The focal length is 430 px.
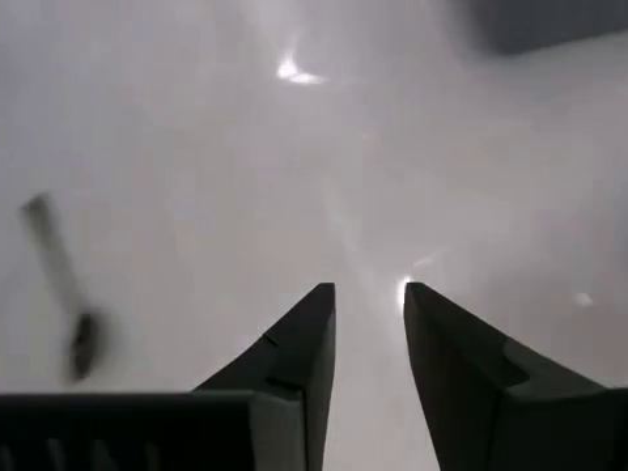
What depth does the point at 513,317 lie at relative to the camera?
203 mm

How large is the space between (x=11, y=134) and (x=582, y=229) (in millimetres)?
477

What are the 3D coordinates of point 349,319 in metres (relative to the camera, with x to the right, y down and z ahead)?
(0.021, 0.048, 0.240)

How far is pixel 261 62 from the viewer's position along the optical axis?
0.295m

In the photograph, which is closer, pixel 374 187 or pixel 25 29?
pixel 374 187

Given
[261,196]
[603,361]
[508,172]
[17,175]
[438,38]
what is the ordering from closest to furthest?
[603,361] < [508,172] < [438,38] < [261,196] < [17,175]

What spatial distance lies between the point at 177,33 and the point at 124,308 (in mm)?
213

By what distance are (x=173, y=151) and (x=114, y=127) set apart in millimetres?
70

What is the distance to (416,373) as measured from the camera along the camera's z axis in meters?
0.096

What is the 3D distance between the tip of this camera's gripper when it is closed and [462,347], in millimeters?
39

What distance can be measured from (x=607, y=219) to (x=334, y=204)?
142 mm

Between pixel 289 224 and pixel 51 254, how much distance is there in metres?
0.222

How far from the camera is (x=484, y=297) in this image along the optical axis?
0.690ft

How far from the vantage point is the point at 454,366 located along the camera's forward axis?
0.073 m

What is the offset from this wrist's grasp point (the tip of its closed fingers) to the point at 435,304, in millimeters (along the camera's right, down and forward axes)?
(9, -3, -17)

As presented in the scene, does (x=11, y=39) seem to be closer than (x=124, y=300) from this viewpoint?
No

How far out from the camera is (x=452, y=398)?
0.246 ft

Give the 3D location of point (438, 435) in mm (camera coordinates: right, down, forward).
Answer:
(25, 40, 83)

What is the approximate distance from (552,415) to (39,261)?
0.408 meters

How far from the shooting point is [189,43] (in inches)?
12.95

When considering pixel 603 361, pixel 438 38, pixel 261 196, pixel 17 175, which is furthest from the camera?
pixel 17 175

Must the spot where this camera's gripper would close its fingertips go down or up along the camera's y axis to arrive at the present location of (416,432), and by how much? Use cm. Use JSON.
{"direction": "down", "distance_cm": 8.3}

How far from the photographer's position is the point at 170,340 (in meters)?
0.292

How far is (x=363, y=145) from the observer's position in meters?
0.252

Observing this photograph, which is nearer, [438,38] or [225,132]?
[438,38]

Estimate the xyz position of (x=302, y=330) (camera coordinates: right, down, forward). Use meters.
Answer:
(-0.002, 0.017, 0.078)

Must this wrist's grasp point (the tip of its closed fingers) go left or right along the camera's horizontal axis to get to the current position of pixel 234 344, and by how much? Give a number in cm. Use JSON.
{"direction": "left", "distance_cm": 6.6}
